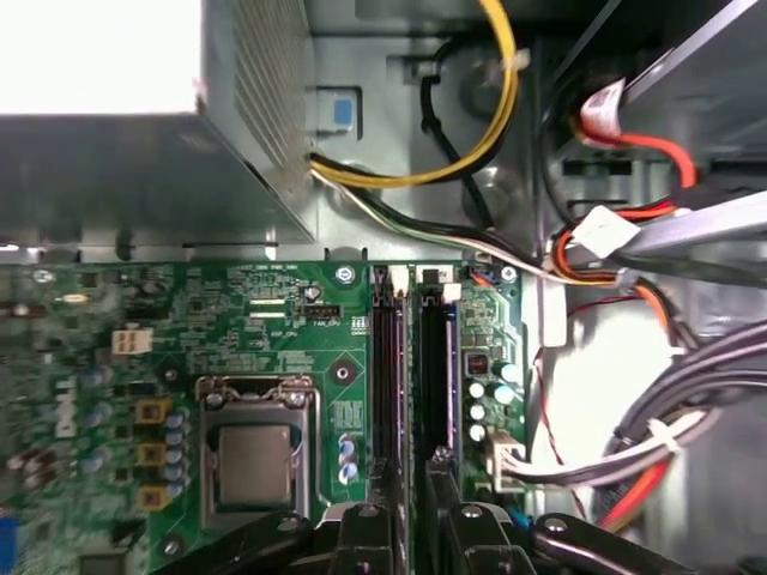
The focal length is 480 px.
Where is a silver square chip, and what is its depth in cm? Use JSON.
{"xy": [254, 454], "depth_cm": 20.2}
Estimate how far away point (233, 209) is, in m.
0.14
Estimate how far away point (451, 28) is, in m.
0.22
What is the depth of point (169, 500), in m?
0.20
